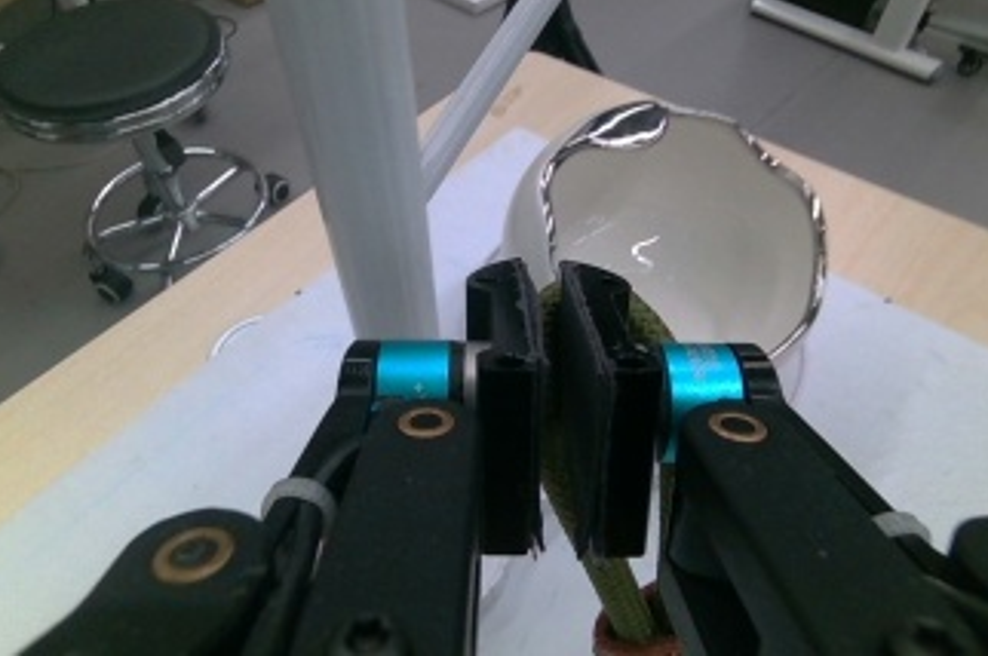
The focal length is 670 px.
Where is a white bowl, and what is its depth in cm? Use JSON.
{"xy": [658, 197], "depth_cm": 31.4}
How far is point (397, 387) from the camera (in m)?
0.082
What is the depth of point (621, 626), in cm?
10.0
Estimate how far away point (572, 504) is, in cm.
9.6
